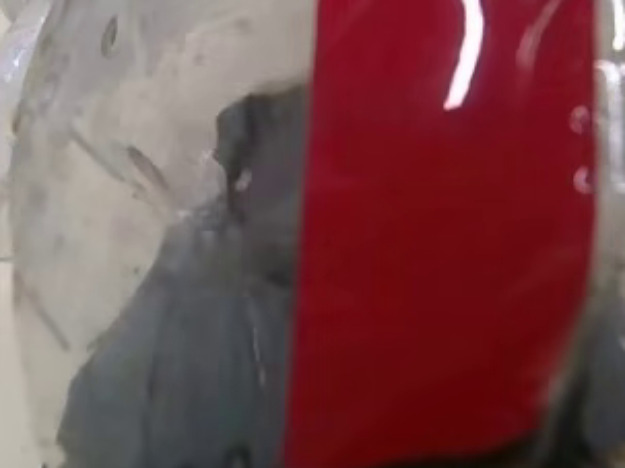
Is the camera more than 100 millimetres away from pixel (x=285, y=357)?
no
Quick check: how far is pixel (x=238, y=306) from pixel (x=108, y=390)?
2 centimetres
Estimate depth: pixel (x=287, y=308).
8 centimetres
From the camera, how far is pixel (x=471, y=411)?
6 centimetres
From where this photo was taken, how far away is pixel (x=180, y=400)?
7 centimetres
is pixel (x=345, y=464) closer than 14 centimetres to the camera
yes
